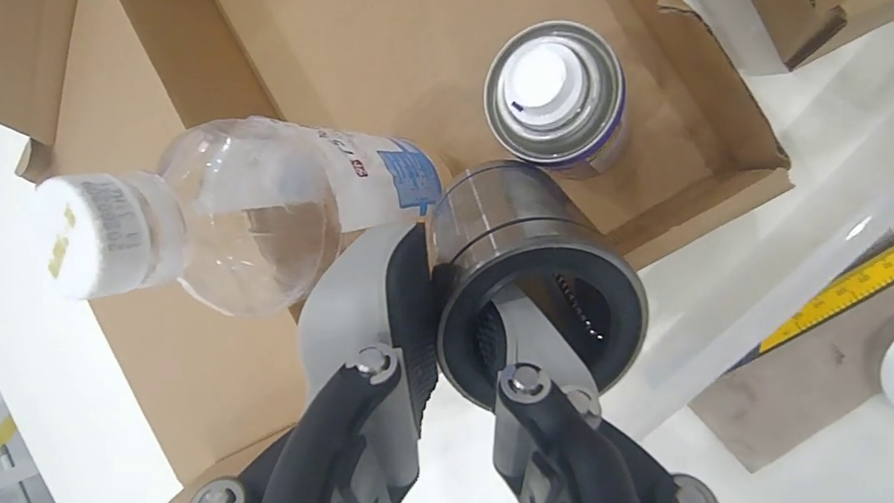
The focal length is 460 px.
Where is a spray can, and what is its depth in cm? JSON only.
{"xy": [558, 107], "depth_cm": 12.8}
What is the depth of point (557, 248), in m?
0.11
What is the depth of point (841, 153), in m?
0.19
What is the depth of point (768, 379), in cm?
21.4
